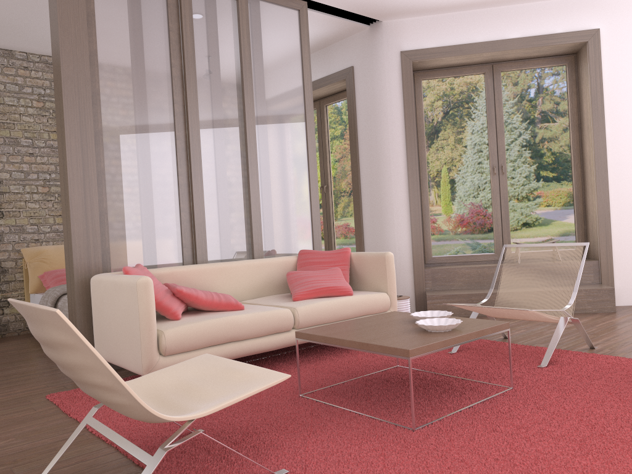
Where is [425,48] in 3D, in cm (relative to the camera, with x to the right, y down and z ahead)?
(119, -205, 595)

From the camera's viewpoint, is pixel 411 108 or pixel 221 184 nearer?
pixel 221 184

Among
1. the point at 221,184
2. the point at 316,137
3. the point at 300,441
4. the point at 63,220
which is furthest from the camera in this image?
the point at 316,137

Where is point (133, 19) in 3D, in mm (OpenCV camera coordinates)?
(-1449, -1728, 4348)

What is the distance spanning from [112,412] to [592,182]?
16.9ft

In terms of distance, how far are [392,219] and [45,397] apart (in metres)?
3.86

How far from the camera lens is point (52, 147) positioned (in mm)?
6485

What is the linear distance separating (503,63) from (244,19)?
120 inches

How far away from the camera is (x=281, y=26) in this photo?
5.18m

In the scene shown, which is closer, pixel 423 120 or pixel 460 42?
pixel 460 42

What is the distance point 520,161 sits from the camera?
6183mm

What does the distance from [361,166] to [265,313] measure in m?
3.17

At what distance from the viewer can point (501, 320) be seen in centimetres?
528

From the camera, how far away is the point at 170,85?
4.53 meters

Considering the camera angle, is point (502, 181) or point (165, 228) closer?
point (165, 228)

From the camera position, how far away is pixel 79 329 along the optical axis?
3.89 metres

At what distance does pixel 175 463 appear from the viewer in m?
2.30

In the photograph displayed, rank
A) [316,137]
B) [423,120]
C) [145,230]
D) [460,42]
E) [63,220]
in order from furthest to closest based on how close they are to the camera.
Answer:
[316,137] → [423,120] → [460,42] → [145,230] → [63,220]

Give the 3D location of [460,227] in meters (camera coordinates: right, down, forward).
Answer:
(1.66, -0.11, 6.30)

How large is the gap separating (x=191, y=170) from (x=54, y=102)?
3038 mm

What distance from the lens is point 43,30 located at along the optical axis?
574 cm

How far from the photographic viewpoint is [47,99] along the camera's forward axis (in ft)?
21.2

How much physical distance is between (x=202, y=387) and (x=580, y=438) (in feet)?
5.26
